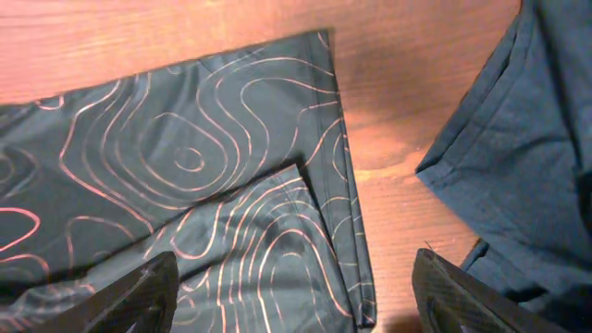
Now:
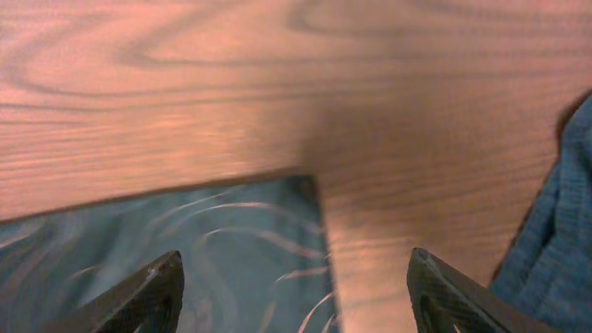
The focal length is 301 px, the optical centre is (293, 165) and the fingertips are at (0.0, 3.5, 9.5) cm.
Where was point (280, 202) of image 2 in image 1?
[300, 56]
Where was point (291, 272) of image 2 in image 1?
[309, 106]
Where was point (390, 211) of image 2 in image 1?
[387, 59]
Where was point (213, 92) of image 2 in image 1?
out of view
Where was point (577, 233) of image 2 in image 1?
[524, 65]
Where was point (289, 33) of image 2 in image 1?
out of view
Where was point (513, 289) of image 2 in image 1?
[474, 109]
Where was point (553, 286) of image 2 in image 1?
[503, 104]
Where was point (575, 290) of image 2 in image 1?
[518, 105]
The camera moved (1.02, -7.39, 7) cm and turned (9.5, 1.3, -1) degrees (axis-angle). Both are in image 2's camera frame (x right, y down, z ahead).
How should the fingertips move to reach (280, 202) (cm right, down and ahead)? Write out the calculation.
Same point in image 1: (300, 56)
Lens distortion: small
With the camera's turn undone = (300, 56) rotated by (-9.5, -1.3, 1) degrees = (294, 110)
Disparity in y = 110 - 202 = -92 px
Pixels from centre = 110 - 165 = -55 px
Depth = (focal length * move down - pixels from centre * move ahead) / disparity = (301 * (-7.39) - (-55) * 7) / (-92) = (-2224.39 - (-385)) / (-92) = -1839.39 / (-92) = 20.0 cm
Right of the camera = (x - centre x) * depth / focal length = (280 - 293) * 20.0 / 301 = -0.9 cm
Down from the camera = (y - centre y) * depth / focal length = (202 - 165) * 20.0 / 301 = 2.5 cm
Offset = (right, down, depth) - fingertips = (-0.9, 2.5, 20.0) - (0.0, 3.5, 9.5) = (-0.9, -1.0, 10.5) cm
Between the fingers? no
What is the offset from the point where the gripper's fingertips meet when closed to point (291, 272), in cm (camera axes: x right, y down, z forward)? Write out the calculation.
Same point in image 1: (309, 106)
Lens distortion: small
With the camera's turn undone = (309, 106) rotated by (-9.5, -1.3, 1) degrees = (302, 157)
Disparity in y = 157 - 272 = -115 px
Pixels from centre = 157 - 165 = -8 px
Depth = (focal length * move down - pixels from centre * move ahead) / disparity = (301 * (-7.39) - (-8) * 7) / (-115) = (-2224.39 - (-56)) / (-115) = -2168.39 / (-115) = 18.9 cm
Right of the camera = (x - centre x) * depth / focal length = (291 - 293) * 18.9 / 301 = -0.1 cm
Down from the camera = (y - centre y) * depth / focal length = (272 - 165) * 18.9 / 301 = 6.7 cm
Offset = (right, down, depth) - fingertips = (-0.1, 6.7, 18.9) - (0.0, 3.5, 9.5) = (-0.1, 3.2, 9.4) cm
Between the fingers? no
